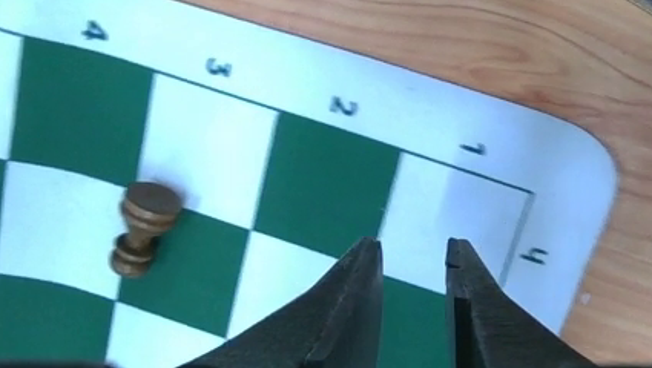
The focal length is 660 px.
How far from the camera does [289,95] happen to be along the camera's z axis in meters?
0.188

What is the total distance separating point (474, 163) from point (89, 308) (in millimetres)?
130

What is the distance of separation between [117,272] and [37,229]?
0.033 metres

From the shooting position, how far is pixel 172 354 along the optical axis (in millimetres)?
219

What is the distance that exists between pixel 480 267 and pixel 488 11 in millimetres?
79

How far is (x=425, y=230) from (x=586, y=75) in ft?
0.202

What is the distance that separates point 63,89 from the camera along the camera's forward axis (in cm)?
20.6

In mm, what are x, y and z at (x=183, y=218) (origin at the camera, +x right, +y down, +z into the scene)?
(-41, 10, 206)

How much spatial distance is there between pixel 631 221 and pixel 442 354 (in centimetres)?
6.7

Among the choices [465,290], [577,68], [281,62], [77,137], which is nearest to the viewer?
[465,290]

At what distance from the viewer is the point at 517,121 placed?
0.563ft

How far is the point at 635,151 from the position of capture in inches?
6.51

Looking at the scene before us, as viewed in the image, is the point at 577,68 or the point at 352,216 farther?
the point at 352,216

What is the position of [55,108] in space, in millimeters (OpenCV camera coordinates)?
(-77, -22, 208)

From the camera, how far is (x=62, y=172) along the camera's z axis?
213 mm

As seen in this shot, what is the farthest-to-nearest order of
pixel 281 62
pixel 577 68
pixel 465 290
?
pixel 281 62, pixel 577 68, pixel 465 290

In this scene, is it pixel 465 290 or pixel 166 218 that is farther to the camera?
pixel 166 218

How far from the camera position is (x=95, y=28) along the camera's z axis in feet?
0.650

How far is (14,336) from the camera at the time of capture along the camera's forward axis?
0.233 m

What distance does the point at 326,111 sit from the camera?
186 millimetres

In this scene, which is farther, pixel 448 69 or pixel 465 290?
pixel 448 69

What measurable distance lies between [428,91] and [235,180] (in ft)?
0.205

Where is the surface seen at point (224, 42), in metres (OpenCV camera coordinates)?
(-0.027, -0.039, 0.189)
